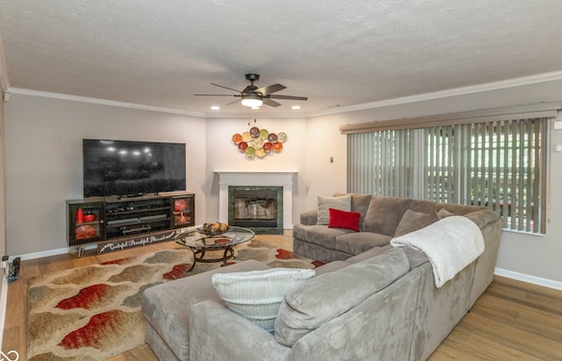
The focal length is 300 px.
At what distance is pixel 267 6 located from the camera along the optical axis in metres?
2.02

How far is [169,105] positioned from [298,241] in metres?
3.40

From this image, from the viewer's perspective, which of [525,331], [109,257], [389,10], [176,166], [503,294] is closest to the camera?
[389,10]

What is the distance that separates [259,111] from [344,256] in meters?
3.44

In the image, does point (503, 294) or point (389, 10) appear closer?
point (389, 10)

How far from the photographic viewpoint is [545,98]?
3502mm

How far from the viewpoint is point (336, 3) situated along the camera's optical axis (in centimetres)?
197

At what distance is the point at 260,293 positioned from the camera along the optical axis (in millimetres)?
1534

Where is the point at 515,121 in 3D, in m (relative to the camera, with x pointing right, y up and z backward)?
(2.92, 0.73, -3.69)

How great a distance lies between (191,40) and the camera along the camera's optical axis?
2.60 meters

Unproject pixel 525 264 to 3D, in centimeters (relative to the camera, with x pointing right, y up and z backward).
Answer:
(308, -105, -372)

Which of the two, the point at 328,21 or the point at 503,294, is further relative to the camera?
the point at 503,294

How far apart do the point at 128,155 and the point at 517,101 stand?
5757 mm

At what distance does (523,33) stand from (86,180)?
223 inches

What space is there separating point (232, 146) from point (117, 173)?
88.6 inches

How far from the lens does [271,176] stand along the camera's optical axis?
620 centimetres

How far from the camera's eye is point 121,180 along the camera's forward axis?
201 inches

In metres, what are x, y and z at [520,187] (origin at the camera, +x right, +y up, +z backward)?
(3.00, -0.08, -3.71)

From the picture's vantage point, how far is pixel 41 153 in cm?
459

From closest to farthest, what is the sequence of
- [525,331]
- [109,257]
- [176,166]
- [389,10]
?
[389,10] < [525,331] < [109,257] < [176,166]

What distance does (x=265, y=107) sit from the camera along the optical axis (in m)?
5.64

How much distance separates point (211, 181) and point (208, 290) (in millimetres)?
4401
